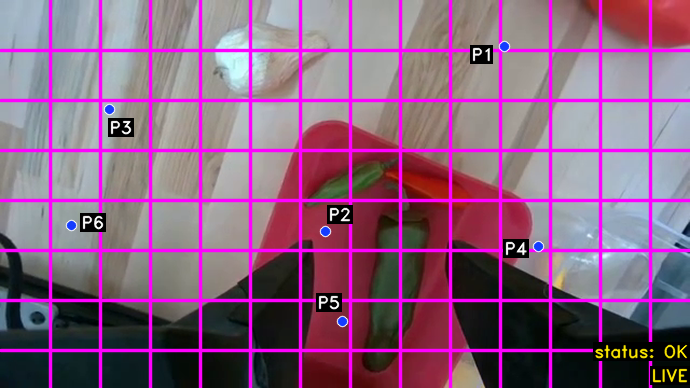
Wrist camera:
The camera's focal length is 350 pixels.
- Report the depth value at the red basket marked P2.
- 0.244 metres.
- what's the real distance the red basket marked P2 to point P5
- 0.072 metres.
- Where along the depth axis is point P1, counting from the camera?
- 0.219 metres.
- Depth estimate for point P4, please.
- 0.245 metres.
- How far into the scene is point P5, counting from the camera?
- 0.260 metres.
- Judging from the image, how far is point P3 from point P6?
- 0.091 metres.
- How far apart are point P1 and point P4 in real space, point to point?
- 0.137 metres.
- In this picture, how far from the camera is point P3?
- 0.229 metres.
